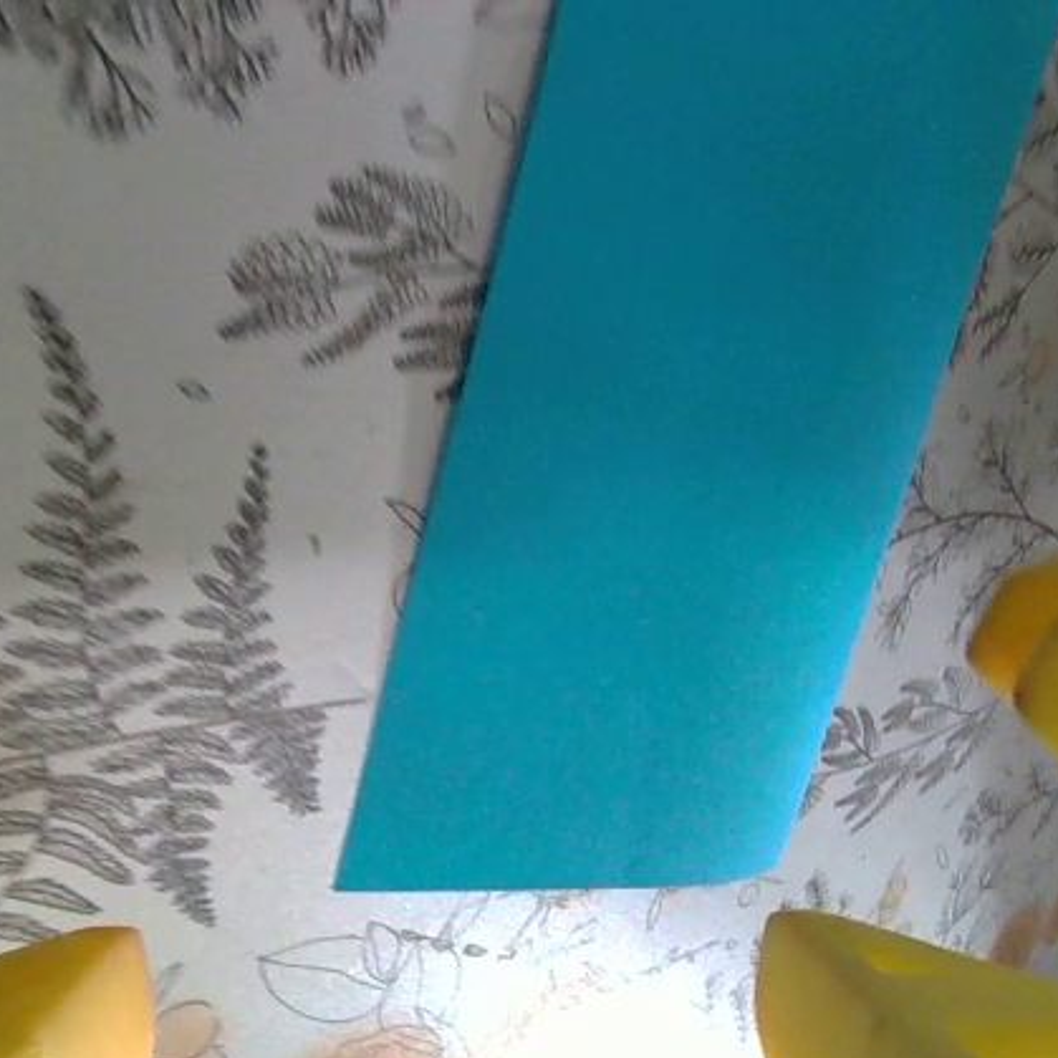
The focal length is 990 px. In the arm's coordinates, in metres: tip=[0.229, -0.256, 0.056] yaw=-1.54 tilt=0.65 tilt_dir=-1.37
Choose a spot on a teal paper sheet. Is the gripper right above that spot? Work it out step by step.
Teal paper sheet: at (761, 183)
Where the gripper would land: (254, 792)
Offset right in the image ≈ 0.083 m
Offset up in the image ≈ 0.073 m
Image right, in the arm's axes = (cos(yaw), sin(yaw)) = (cos(-1.54), sin(-1.54)) = (0.031, -1.000)
Image up, in the arm's axes = (-sin(yaw), cos(yaw)) = (1.000, 0.031)
Move = offset right * image right + offset up * image up = 0.083 * (0.031, -1.000) + 0.073 * (1.000, 0.031) = (0.076, -0.081) m
New position = tip + move = (0.229, -0.256) + (0.076, -0.081) = (0.305, -0.337) m
Length of the move = sqrt(0.076^2 + (-0.081)^2) = 0.111 m
Lined up (within 0.02 m)? 0.111 >= 0.02, so no
